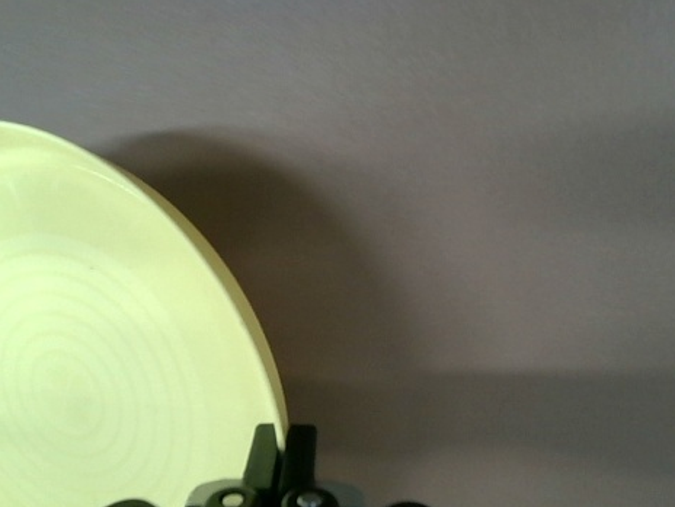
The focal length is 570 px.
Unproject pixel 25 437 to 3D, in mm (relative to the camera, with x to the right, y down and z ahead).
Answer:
(-119, 70, 210)

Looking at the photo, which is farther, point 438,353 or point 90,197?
point 438,353

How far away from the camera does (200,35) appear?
0.189 m

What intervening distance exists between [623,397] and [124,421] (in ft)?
0.549

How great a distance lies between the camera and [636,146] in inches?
6.42

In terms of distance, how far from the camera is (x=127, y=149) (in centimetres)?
20.7

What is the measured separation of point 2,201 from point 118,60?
63 mm

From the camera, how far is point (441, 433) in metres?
0.201

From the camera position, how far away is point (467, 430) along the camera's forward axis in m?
0.198

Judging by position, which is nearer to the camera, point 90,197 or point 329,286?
point 90,197

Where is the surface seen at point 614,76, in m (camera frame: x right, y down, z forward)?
(0.079, -0.050, 0.160)

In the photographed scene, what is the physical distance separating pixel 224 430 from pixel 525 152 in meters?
0.128

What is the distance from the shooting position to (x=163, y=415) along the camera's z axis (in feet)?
0.615

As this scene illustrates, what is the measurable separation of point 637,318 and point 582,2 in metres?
0.095

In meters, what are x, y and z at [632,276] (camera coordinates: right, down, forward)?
(0.090, 0.007, 0.172)

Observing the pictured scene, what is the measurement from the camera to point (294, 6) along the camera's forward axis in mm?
179

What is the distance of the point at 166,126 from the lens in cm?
20.0

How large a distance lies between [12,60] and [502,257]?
0.194 meters

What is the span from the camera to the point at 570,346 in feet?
0.596

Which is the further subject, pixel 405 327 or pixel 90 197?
pixel 405 327

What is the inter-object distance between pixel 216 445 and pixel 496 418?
0.095 metres
